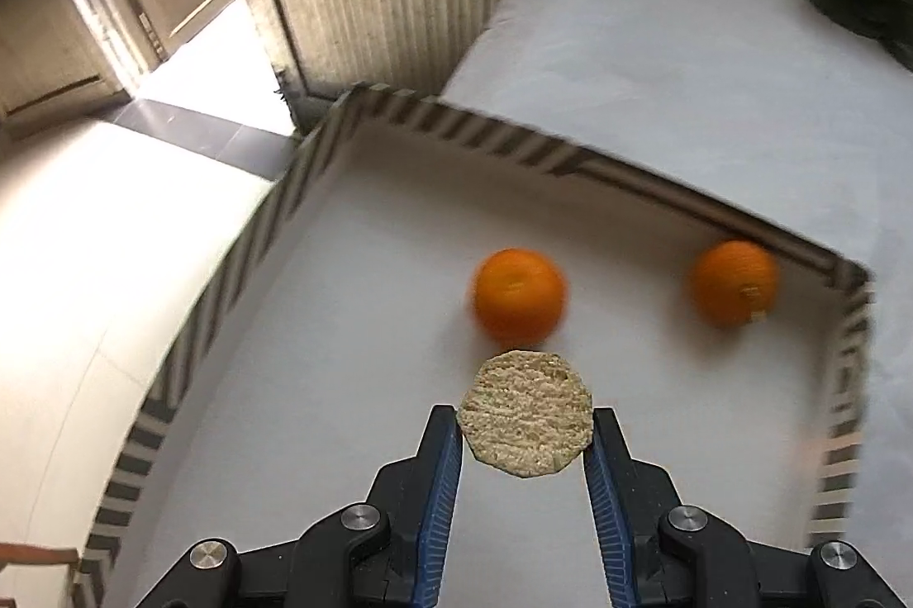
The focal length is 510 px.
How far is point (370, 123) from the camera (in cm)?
20.4
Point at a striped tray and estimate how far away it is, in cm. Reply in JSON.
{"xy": [400, 123], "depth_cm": 20.1}
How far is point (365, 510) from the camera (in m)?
0.08
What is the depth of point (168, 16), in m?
1.25
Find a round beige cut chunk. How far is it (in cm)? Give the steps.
Position in the image: (524, 414)
Endpoints: (476, 458), (573, 371)
Size in the image = sqrt((573 - 476)^2 + (458 - 371)^2) = 130 px
Physical size: about 3.0 cm
Distance from the camera = focal length * physical size / size in the image = 510 * 3.0 / 130 = 11.8 cm
